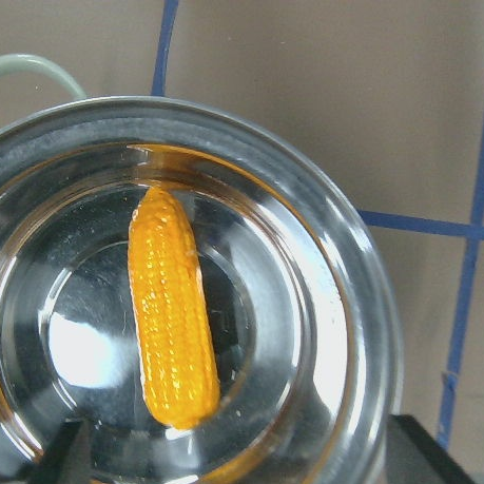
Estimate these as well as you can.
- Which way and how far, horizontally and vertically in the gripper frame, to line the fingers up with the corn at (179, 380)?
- 2.3cm left / 2.4cm down.
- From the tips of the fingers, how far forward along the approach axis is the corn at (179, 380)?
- Approx. 11.6cm.
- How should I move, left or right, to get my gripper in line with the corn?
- Left.
